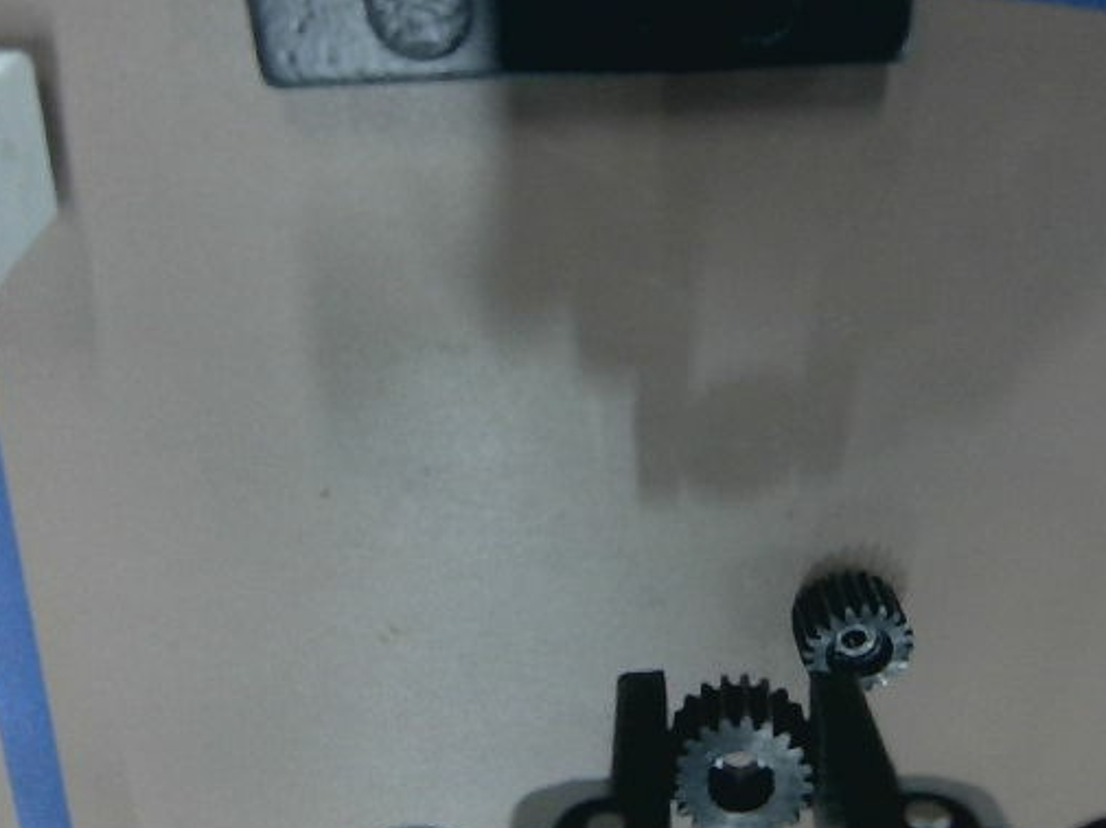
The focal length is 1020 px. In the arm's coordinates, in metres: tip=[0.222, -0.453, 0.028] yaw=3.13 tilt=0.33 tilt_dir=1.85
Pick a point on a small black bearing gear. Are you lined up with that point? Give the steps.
Small black bearing gear: at (739, 783)
Going straight down, the gripper lands at: (737, 734)
Gap right in the picture ≈ -0.002 m
Gap up in the picture ≈ 0.001 m
Picture right, in the arm's axes = (cos(yaw), sin(yaw)) = (cos(3.13), sin(3.13)) = (-1.000, 0.012)
Picture up, in the arm's axes = (-sin(yaw), cos(yaw)) = (-0.012, -1.000)
Move = gap right × picture right + gap up × picture up = -0.002 × (-1.000, 0.012) + 0.001 × (-0.012, -1.000) = (0.002, -0.001) m
Goal = tip + move = (0.222, -0.453) + (0.002, -0.001) = (0.224, -0.454) m
Length of the move = √(0.002² + (-0.001)²) = 0.002 m
Lined up (within 0.02 m)? 0.002 < 0.02, so yes
